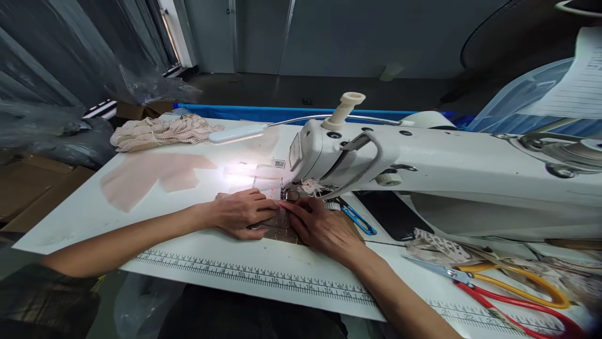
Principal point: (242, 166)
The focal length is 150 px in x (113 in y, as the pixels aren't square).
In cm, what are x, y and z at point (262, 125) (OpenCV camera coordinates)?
(2.9, -7.9, 21.5)

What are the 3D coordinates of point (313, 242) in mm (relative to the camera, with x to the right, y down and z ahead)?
(111, 160, 232)

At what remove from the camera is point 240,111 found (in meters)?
0.600

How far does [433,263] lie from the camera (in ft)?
0.776

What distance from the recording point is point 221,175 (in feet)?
1.163

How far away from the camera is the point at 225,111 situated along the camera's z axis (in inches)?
24.11

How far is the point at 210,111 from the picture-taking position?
24.26 inches

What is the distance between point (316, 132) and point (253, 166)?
0.797 ft

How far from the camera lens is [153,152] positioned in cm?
40.9

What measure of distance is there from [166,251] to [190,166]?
229 mm

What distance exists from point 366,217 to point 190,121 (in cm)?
49.2

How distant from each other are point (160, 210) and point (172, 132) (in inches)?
9.84

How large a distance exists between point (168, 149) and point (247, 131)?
0.983 ft

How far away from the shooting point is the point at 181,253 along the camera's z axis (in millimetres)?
247

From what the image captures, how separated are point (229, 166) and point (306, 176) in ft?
0.777

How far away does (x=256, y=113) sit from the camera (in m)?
0.587

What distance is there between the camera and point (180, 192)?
32.4 centimetres

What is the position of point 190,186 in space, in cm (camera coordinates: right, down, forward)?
(-11.8, 6.2, 33.4)
